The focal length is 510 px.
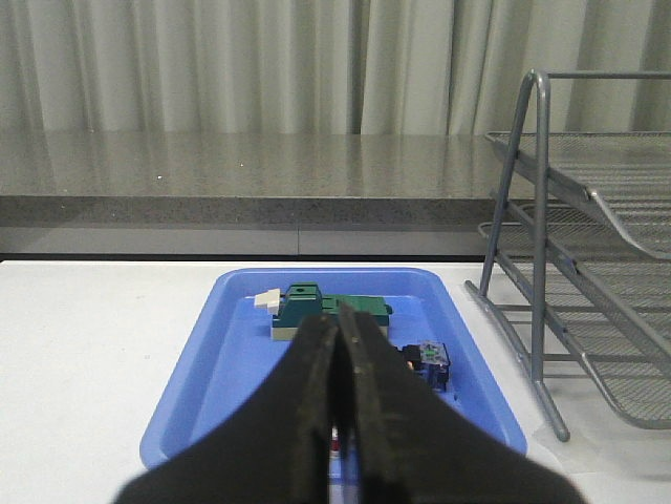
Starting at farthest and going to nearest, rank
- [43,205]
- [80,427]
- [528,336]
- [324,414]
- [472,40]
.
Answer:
[472,40], [43,205], [528,336], [80,427], [324,414]

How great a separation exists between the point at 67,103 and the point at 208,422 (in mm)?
1082

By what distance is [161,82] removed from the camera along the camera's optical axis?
1.226m

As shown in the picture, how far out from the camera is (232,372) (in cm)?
47.6

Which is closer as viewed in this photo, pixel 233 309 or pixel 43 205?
pixel 233 309

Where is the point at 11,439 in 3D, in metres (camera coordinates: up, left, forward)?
(-0.162, 0.250, 0.398)

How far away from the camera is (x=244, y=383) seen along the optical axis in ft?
1.512

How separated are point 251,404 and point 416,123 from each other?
47.69 inches

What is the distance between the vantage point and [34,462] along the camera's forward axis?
0.375 meters

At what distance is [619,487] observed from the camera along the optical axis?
1.177 feet

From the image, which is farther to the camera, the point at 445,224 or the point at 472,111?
the point at 472,111

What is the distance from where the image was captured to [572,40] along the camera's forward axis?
1159mm

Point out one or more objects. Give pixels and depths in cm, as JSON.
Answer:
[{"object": "flat blue tray", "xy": [225, 348], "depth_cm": 51.6}]

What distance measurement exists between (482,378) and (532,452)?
0.205 ft

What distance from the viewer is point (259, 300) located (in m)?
0.530

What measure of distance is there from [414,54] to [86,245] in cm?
81.7

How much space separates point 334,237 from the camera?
28.90 inches

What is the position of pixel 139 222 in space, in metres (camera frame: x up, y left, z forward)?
(0.009, 0.272, 0.717)
